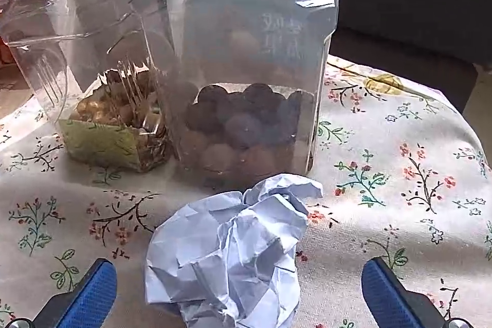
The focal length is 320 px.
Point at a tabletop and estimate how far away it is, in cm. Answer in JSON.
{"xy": [421, 201], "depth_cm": 19.2}
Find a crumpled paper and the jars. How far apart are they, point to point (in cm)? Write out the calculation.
Crumpled paper: at (228, 270), depth ~ 9.3 cm
Jars: at (241, 47), depth ~ 12.8 cm
Difference in the image plane ~ 8.4 cm
Depth difference = 12.8 - 9.3 = 3.5 cm
Distance = sqrt(difference in the image plane**2 + depth difference**2) = sqrt(8.4**2 + 3.5**2) = 9.1 cm
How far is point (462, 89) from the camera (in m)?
0.396
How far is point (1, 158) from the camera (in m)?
0.229
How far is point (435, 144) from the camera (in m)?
0.220
